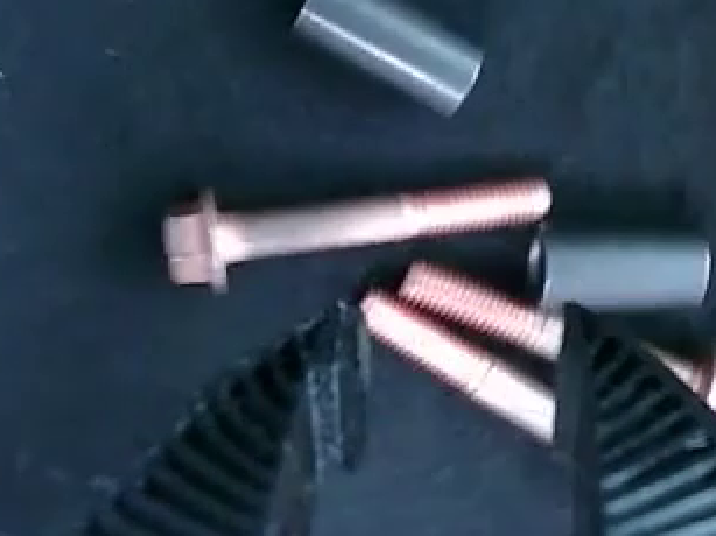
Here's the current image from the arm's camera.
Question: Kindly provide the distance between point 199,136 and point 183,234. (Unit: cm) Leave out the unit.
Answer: 2.2

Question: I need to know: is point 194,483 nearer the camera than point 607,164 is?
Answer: Yes.

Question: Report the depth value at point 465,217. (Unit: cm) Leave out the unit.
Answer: 21.0

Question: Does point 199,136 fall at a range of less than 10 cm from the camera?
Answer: No.

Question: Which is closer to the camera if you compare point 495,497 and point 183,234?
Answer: point 183,234

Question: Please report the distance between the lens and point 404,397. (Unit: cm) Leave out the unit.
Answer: 23.1

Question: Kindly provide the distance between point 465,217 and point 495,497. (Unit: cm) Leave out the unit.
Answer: 6.9

